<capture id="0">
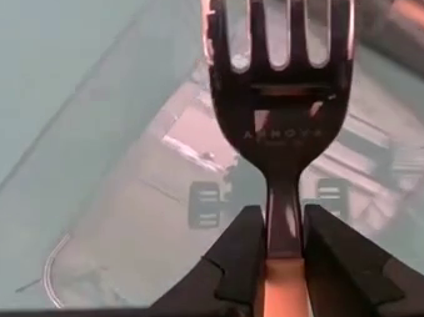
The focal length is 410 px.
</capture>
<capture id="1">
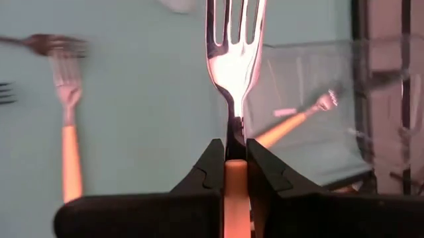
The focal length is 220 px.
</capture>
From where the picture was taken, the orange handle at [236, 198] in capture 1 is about 8 cm away.
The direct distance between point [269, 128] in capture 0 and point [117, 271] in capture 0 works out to 19 cm.
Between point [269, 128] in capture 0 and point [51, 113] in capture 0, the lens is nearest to point [269, 128] in capture 0.
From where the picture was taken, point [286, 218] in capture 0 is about 9 cm away.
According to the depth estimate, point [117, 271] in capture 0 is 25 cm from the camera.
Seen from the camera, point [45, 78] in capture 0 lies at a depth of 27 cm.
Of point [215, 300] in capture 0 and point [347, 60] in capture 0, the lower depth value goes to point [215, 300] in capture 0.
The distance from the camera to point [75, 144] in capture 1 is 27 cm.
